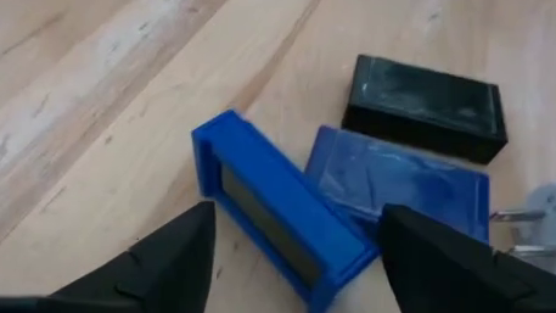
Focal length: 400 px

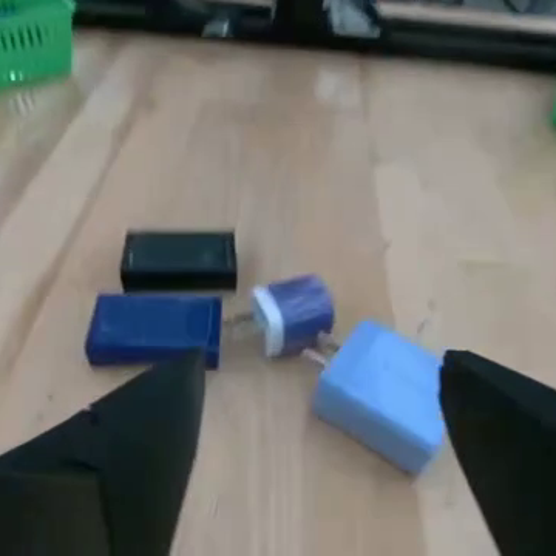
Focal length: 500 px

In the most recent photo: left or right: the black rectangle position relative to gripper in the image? Left
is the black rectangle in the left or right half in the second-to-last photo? Right
